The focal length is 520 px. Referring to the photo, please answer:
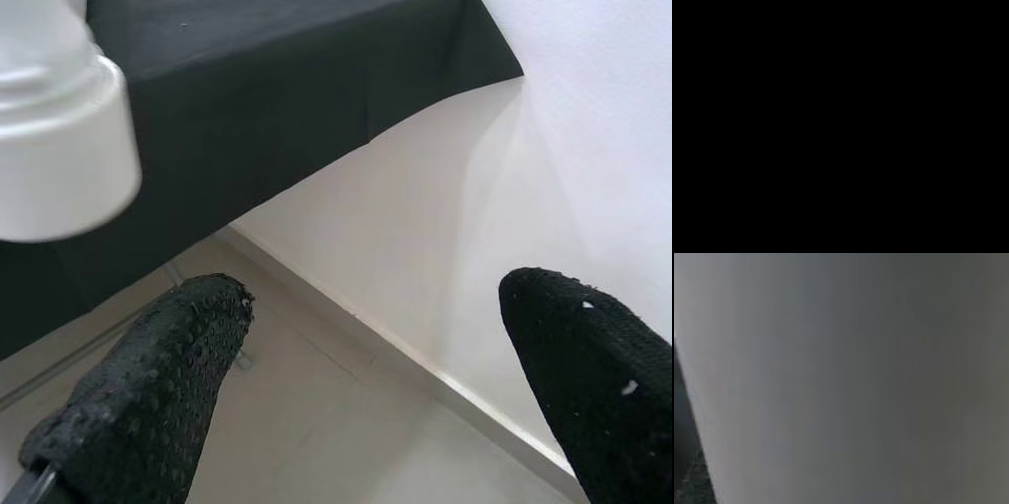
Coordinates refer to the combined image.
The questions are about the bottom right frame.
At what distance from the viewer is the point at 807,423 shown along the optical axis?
0.054m

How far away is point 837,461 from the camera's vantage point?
5.5 centimetres

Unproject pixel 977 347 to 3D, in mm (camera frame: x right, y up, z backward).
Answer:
(13, 3, -49)

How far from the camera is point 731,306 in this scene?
51 mm

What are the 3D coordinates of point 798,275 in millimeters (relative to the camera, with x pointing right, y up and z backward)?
(-4, 9, -47)

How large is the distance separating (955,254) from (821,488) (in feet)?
0.092

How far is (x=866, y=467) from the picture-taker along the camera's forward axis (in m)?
0.055

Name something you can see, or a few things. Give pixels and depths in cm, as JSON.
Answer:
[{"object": "leg", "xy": [909, 373], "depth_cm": 5.0}]

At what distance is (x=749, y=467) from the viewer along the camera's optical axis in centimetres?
6.0

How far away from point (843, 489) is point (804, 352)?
0.016 m

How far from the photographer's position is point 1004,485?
57 millimetres

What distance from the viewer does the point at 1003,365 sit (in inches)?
1.99

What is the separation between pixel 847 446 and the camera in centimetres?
5.4
